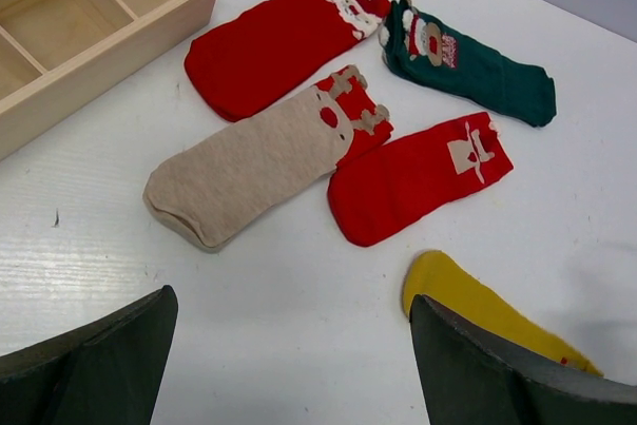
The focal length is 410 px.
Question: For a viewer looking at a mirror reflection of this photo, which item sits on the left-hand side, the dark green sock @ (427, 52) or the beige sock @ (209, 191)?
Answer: the dark green sock

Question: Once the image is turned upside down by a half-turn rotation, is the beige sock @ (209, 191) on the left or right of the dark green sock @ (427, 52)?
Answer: right

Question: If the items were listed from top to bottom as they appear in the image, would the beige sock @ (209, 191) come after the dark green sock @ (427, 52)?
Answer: yes

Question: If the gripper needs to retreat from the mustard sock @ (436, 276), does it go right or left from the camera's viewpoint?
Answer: left

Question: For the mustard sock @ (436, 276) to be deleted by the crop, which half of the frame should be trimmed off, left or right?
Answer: right

